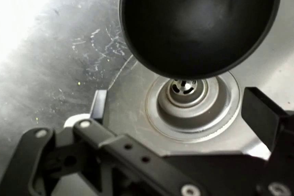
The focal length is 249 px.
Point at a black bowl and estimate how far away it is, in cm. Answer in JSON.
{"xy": [201, 8], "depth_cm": 23.3}
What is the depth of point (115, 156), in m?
0.087
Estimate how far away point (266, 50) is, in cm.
27.5
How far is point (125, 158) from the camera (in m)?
0.084
